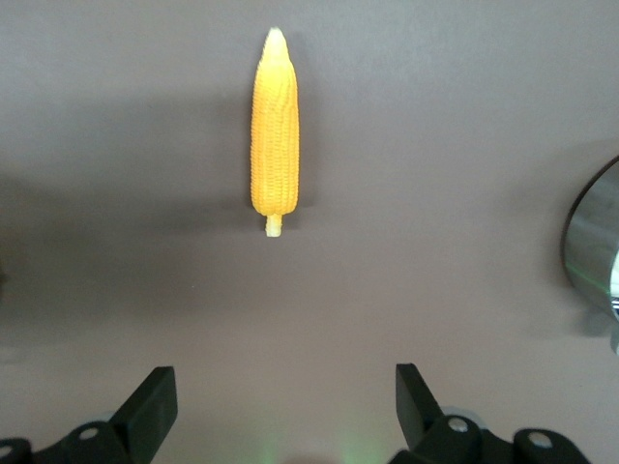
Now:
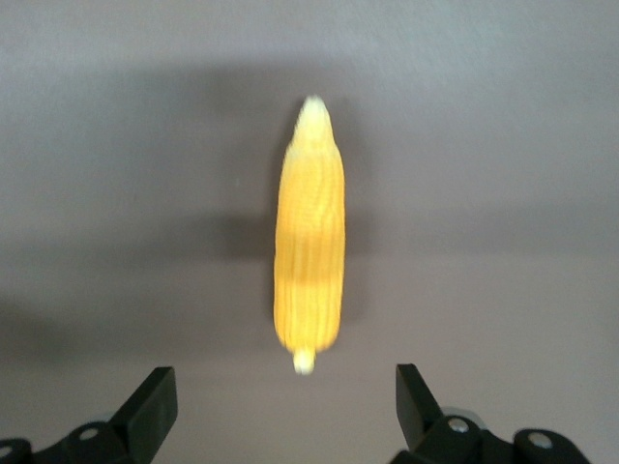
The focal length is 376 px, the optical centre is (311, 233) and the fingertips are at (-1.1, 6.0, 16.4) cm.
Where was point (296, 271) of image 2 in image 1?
[265, 148]
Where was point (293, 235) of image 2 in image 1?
[262, 121]
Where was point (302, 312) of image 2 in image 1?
[270, 180]
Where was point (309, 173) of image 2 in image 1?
[272, 78]
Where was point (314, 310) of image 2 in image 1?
[279, 178]
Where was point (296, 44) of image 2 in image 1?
out of view
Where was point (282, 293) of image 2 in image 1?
[256, 169]
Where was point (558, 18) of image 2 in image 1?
out of view
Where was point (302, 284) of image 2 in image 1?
[269, 158]
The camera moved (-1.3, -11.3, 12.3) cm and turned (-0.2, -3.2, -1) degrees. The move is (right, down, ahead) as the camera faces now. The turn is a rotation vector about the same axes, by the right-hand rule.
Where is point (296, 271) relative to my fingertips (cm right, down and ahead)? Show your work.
In image 1: (265, 148)
Lens distortion: small
Corrected for the turn = (265, 148) rotated by (0.2, 3.2, 1) degrees = (288, 146)
Shift in y = 146 − 271 = -125 px
Pixels from centre = 146 − 233 = -87 px
Depth = (focal length × move down − pixels from centre × move ahead) / shift = (376 × (-11.3) − (-87) × 12.3) / (-125) = (-4248.8 − (-1070.1)) / (-125) = -3178.7 / (-125) = 25.4 cm
Right of the camera = (x − centre x) × depth / focal length = (296 − 311) × 25.4 / 376 = -1.0 cm
Down from the camera = (y − centre y) × depth / focal length = (271 − 233) × 25.4 / 376 = 2.6 cm
Offset = (right, down, depth) − fingertips = (-1.0, 2.6, 25.4) − (-1.1, 6.0, 16.4) = (0.1, -3.4, 9.0) cm
Between the fingers? no
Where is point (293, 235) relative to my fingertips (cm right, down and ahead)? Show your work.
In image 1: (262, 121)
Lens distortion: small
Corrected for the turn = (262, 121) rotated by (0.2, 3.2, 1) degrees = (285, 120)
Shift in y = 120 − 235 = -115 px
Pixels from centre = 120 − 233 = -113 px
Depth = (focal length × move down − pixels from centre × move ahead) / shift = (376 × (-11.3) − (-113) × 12.3) / (-115) = (-4248.8 − (-1389.9)) / (-115) = -2858.9 / (-115) = 24.9 cm
Right of the camera = (x − centre x) × depth / focal length = (293 − 311) × 24.9 / 376 = -1.2 cm
Down from the camera = (y − centre y) × depth / focal length = (235 − 233) × 24.9 / 376 = 0.1 cm
Offset = (right, down, depth) − fingertips = (-1.2, 0.1, 24.9) − (-1.1, 6.0, 16.4) = (-0.1, -5.9, 8.5) cm
Between the fingers? no
